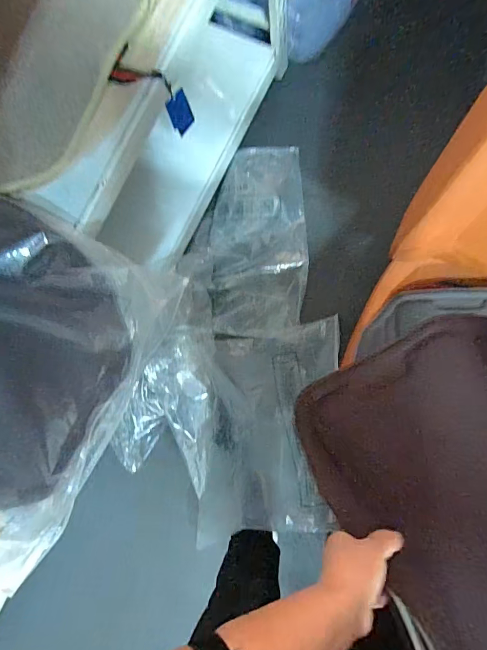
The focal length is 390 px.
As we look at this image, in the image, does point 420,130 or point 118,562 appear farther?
point 118,562

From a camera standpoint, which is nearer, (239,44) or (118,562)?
(239,44)

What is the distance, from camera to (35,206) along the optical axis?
0.640 metres

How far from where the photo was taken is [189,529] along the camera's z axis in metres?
1.068

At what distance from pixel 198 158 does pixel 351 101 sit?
454 millimetres

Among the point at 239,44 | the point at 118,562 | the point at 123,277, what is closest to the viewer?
the point at 123,277

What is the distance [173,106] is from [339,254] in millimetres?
575

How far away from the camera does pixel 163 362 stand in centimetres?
110.0

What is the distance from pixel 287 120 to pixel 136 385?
34.82 inches

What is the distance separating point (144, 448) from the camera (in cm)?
111.4

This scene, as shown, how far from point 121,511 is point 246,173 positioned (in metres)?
1.016

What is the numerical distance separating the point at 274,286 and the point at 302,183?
314 millimetres

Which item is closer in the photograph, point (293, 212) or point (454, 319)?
point (454, 319)

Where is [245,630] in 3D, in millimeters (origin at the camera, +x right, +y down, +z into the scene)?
(2, 223, 287)

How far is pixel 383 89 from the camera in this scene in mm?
1033

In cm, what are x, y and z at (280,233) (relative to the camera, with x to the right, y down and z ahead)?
(10.3, -25.7, 110.9)

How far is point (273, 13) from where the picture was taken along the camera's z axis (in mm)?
963

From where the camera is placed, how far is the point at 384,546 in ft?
1.203

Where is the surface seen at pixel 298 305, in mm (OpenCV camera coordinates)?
(151, -53, 1084)

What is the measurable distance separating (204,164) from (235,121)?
0.481ft

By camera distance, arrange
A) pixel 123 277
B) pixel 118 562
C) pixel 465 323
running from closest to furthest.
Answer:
1. pixel 465 323
2. pixel 123 277
3. pixel 118 562

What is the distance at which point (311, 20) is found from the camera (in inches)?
40.51

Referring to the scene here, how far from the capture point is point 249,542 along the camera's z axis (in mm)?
881
